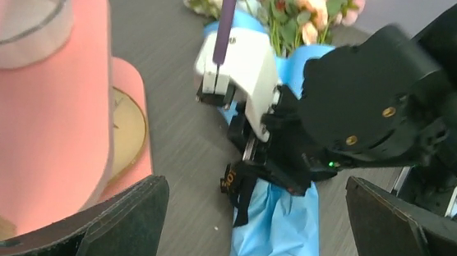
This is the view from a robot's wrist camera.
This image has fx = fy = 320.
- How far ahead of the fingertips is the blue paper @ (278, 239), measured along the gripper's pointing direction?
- approx. 86 millimetres
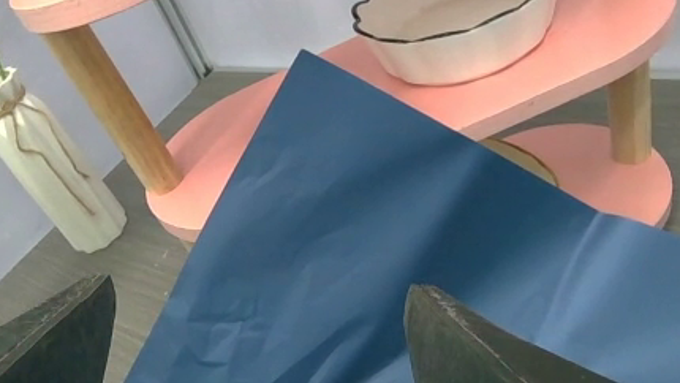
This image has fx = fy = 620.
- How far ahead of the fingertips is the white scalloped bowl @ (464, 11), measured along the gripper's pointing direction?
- approx. 335 millimetres
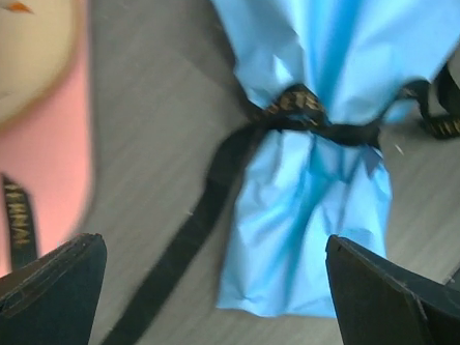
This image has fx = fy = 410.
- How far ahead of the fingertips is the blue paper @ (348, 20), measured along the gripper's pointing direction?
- approx. 173 millimetres
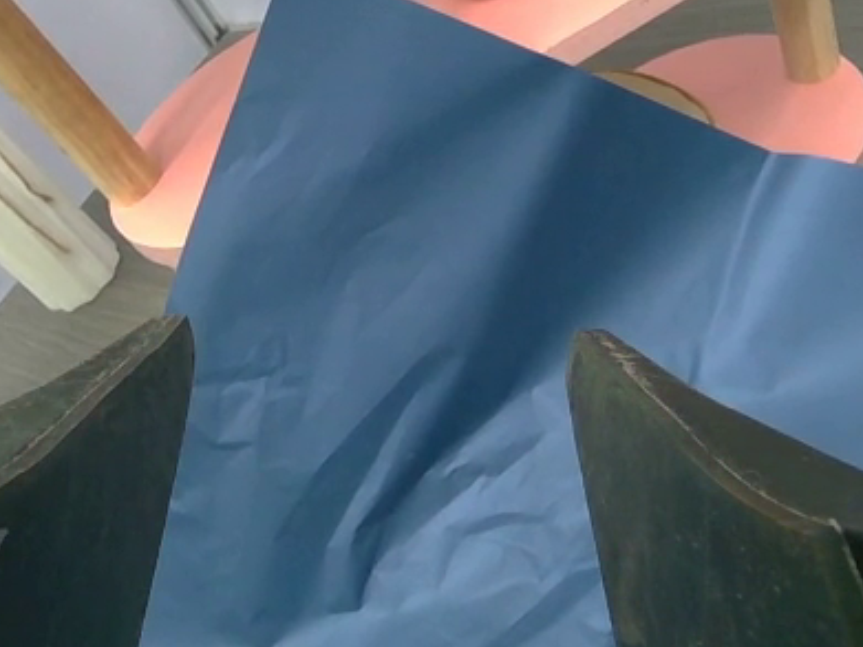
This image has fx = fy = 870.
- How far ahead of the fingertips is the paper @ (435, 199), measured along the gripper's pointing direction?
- approx. 173 millimetres
